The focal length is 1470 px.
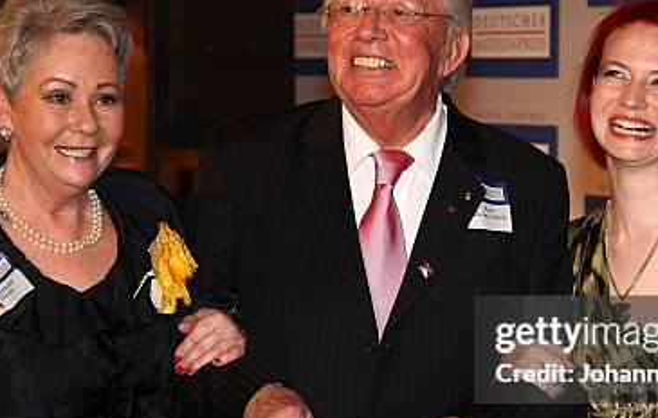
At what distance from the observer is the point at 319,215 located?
3114 millimetres

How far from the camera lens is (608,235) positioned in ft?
10.7

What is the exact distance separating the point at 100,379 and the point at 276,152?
0.64 m

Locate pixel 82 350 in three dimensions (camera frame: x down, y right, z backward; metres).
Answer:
(0.28, -0.49, -2.93)

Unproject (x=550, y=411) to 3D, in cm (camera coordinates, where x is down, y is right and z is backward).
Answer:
(44, 48, -313)

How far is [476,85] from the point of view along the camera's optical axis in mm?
6235

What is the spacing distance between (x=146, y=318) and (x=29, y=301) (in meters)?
0.28

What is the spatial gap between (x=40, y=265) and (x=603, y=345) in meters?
1.20

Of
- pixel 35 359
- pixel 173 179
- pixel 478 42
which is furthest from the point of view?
pixel 173 179

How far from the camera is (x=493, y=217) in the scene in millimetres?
3116

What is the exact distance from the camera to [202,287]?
316cm

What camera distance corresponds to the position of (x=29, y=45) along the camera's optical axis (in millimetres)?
2902

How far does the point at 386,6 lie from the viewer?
3132 millimetres

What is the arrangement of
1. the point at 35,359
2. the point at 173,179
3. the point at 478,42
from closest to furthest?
1. the point at 35,359
2. the point at 478,42
3. the point at 173,179

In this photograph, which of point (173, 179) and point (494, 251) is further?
point (173, 179)

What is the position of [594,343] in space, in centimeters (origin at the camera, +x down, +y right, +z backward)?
(29, 58, -318)

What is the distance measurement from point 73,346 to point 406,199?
0.77 m

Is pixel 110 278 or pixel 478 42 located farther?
pixel 478 42

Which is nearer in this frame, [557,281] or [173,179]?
[557,281]

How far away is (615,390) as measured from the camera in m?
3.16

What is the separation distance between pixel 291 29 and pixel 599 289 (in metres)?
5.24

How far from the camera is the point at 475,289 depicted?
3079 millimetres

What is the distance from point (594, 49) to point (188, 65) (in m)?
5.75
